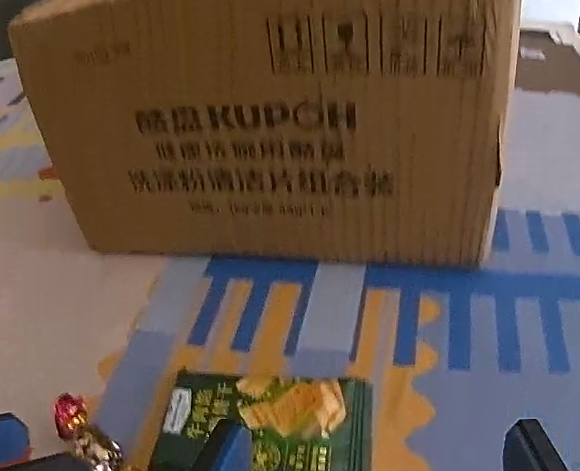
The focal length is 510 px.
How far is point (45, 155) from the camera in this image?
17.02 inches

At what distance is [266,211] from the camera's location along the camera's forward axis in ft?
0.814

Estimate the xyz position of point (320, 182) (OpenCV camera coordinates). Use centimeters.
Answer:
(1.3, -2.4, 22.8)

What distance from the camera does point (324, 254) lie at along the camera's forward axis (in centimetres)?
25.9

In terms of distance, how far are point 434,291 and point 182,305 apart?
0.417ft

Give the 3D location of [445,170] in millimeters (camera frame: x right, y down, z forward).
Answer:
(65, -28, 207)

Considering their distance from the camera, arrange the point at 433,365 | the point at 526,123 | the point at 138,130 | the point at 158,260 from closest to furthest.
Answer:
the point at 433,365 < the point at 138,130 < the point at 158,260 < the point at 526,123

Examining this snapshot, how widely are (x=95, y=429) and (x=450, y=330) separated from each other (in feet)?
0.528

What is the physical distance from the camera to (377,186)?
222 millimetres

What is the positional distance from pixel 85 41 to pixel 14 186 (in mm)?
248

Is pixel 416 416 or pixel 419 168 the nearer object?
pixel 416 416

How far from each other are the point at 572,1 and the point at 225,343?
1373 millimetres

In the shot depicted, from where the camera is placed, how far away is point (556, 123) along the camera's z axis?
0.353 m

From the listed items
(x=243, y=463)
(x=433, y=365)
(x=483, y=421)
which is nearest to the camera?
(x=243, y=463)

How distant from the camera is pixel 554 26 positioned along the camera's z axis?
552 millimetres

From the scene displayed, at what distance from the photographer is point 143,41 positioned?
0.651 feet

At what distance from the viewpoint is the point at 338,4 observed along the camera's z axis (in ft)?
0.561

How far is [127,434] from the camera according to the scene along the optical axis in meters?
0.204

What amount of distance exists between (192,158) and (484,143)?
131mm

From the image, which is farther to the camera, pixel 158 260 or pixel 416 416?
pixel 158 260

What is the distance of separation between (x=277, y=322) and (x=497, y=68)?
149mm

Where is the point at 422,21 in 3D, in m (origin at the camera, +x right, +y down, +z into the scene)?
(0.044, -0.077, 0.167)

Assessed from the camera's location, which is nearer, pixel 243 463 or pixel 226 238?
pixel 243 463
